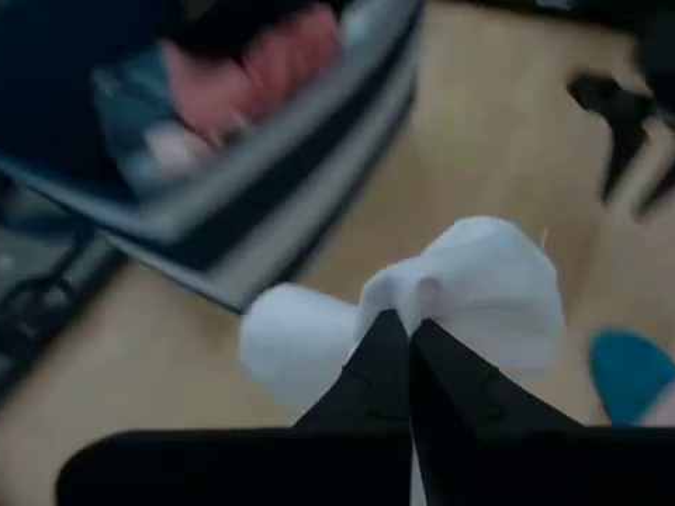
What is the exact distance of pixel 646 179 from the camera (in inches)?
19.54

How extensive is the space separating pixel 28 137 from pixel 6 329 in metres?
0.240

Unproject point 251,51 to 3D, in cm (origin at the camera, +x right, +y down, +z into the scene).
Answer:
(-7.0, -16.5, 37.7)

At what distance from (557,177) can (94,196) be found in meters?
0.472

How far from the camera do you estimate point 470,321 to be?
122 mm

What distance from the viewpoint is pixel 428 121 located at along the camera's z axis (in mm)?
609

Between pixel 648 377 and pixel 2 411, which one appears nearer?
pixel 648 377

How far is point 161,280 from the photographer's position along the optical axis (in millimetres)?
537

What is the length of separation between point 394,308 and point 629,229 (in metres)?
0.468

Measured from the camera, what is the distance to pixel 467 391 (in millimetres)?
67

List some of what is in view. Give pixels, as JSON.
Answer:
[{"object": "white garment", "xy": [409, 298]}]

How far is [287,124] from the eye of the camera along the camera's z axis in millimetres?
297

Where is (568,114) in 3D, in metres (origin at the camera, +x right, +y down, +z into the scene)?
(0.300, -0.179, 0.569)

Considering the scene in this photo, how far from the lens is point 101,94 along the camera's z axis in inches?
16.91

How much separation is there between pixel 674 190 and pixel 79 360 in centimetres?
58.5

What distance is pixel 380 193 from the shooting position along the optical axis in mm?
553

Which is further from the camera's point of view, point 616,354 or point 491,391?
point 616,354

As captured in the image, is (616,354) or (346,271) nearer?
(616,354)
